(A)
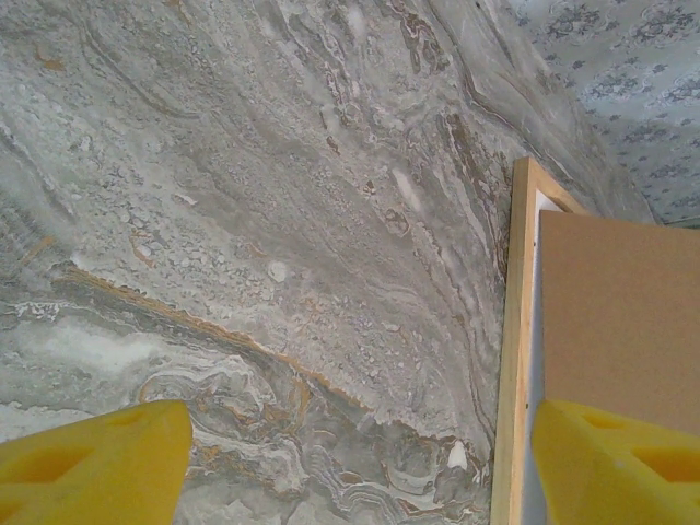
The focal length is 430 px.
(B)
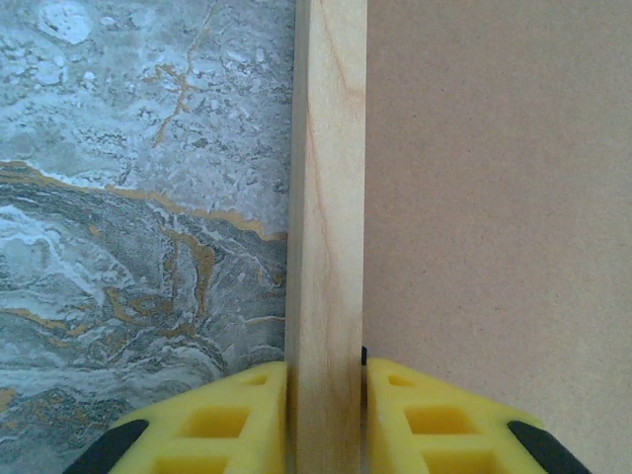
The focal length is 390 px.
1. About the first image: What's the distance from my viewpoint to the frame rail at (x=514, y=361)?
Roughly 32.1 centimeters.
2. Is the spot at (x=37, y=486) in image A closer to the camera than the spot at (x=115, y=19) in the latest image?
Yes.
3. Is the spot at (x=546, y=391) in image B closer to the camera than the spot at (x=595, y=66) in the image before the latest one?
Yes.
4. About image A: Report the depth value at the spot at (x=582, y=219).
Roughly 38.5 centimeters.
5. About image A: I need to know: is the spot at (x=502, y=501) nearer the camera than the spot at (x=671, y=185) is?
Yes.
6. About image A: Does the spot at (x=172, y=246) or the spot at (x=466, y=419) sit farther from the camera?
The spot at (x=466, y=419).
